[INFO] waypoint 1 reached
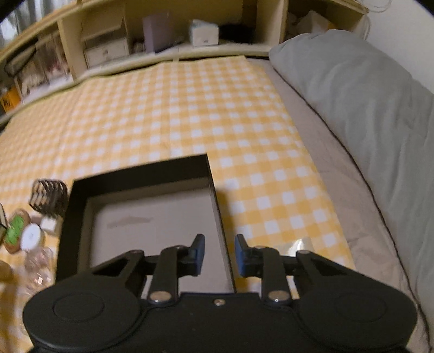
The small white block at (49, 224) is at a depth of 24.4 centimeters.
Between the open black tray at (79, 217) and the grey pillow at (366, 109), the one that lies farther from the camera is the grey pillow.
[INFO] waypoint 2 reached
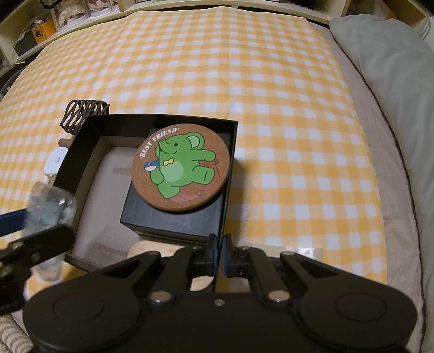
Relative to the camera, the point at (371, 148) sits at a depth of 27.8 centimeters.
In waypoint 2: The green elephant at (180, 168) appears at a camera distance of 18.8 centimeters.
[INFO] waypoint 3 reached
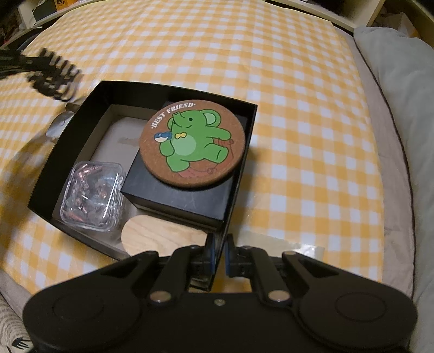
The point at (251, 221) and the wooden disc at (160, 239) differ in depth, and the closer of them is the wooden disc at (160, 239).
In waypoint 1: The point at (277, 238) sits 25.6 centimeters from the camera.
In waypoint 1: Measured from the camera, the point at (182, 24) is 58.9 centimeters away.
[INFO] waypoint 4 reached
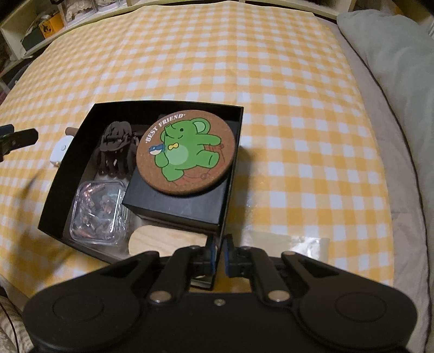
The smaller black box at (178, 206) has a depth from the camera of 17.4 centimeters.
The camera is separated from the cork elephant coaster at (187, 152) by 18.7 centimeters.
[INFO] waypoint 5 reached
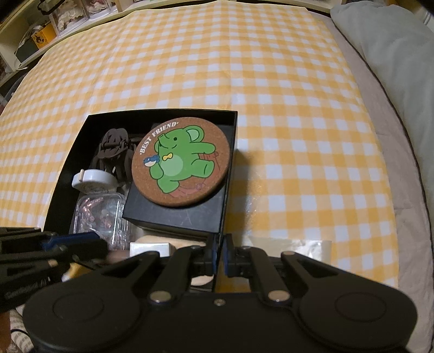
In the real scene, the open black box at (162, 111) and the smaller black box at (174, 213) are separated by 11.6 centimeters, point to point.
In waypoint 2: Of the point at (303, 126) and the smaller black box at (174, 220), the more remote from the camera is the point at (303, 126).
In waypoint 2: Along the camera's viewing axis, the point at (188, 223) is 17.5 centimeters out.
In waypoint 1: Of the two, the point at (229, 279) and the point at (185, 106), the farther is the point at (185, 106).
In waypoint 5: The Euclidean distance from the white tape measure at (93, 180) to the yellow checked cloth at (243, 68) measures 29.0 centimeters.
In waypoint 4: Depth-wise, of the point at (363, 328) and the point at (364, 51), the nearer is the point at (363, 328).
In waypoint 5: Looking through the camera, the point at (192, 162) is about 18.3 centimeters away.
